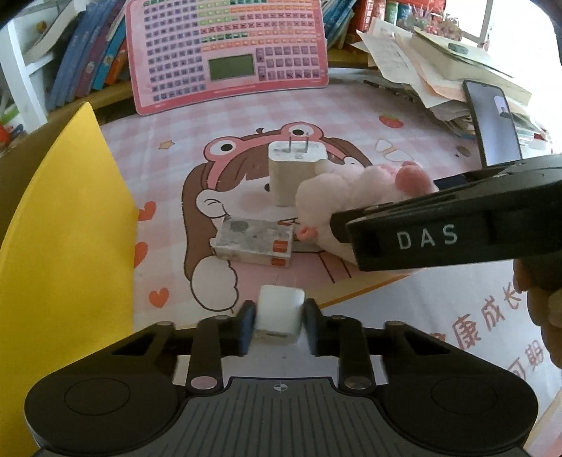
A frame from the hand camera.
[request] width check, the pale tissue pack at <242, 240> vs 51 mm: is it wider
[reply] no
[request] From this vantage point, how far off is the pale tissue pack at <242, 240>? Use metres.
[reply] 0.185 m
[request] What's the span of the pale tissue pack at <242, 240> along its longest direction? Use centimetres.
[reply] 5.5 cm
